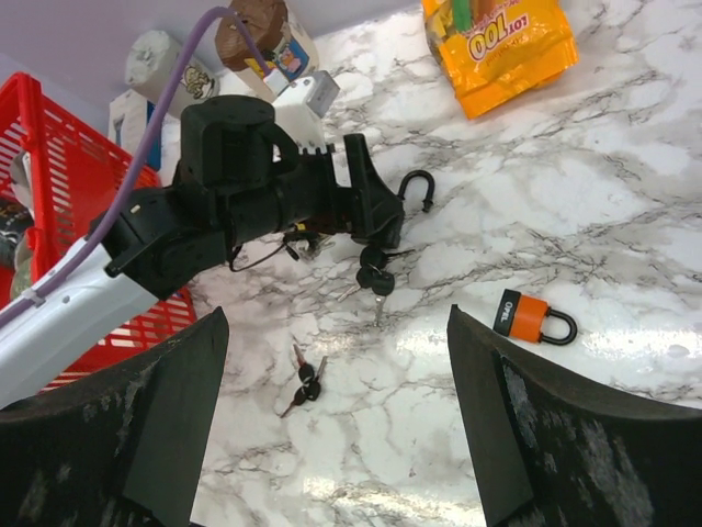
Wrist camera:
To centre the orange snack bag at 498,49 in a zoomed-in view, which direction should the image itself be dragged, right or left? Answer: left
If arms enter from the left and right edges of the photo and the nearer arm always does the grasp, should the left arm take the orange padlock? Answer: no
